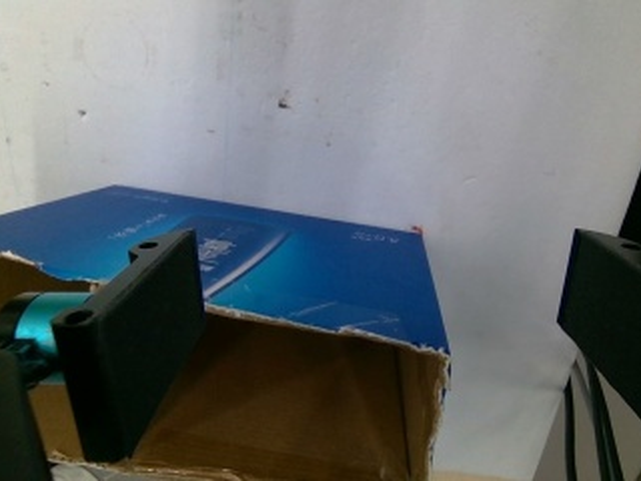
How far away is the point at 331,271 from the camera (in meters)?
0.233

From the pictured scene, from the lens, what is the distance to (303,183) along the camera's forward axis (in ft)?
1.068

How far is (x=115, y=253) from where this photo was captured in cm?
21.5

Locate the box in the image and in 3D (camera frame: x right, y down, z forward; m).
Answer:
[319, 271], at (0.000, 0.016, 0.231)

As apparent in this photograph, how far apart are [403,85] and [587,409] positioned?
30.6cm

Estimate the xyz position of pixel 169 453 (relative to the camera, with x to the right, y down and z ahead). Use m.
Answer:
(-0.080, 0.113, 0.233)

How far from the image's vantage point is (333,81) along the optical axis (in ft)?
0.989

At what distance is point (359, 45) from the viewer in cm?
29.3

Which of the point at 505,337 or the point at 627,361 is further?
the point at 505,337

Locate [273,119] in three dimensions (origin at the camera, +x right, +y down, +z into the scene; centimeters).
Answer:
(-3.3, -8.7, 31.4)

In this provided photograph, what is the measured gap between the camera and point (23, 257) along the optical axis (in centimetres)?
19.7

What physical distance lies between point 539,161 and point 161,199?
27.2 centimetres

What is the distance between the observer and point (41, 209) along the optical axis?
262mm

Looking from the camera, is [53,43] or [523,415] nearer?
[53,43]

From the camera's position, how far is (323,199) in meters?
0.327

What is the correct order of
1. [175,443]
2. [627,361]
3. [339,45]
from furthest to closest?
[339,45], [175,443], [627,361]

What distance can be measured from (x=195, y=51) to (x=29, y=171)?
0.167 m

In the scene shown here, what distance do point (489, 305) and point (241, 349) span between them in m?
0.195
